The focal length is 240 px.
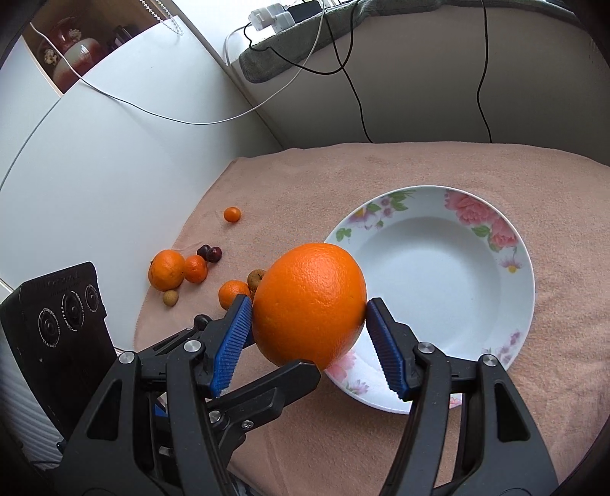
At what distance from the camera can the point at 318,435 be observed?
14.1 cm

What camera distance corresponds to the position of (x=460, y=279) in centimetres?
15.7

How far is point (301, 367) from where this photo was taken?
0.289 ft

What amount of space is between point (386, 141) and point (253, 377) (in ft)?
1.51

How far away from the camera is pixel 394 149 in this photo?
275mm

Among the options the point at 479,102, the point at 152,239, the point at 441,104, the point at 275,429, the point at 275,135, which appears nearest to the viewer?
the point at 275,429

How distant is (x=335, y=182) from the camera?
29.1 centimetres

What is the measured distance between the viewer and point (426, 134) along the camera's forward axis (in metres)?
0.36

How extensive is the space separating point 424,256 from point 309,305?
0.13m

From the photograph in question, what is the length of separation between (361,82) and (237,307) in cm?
40.8

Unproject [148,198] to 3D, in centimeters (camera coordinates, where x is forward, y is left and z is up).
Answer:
(35.9, 29.3, 7.9)

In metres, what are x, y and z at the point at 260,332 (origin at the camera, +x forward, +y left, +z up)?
(0.112, 0.023, -0.046)

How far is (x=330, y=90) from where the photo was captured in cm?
38.1

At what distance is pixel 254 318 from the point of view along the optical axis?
0.382 feet

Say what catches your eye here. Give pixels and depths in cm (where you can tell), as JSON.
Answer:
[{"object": "white wall panel", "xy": [95, 153]}, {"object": "large orange", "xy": [310, 303], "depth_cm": 10.5}, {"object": "white floral plate", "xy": [439, 267], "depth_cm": 17.2}, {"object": "kumquat", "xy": [231, 214], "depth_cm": 35.1}]

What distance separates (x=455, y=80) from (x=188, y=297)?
53.3 centimetres

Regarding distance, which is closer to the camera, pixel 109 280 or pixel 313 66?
pixel 109 280

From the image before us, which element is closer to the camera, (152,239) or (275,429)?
(275,429)
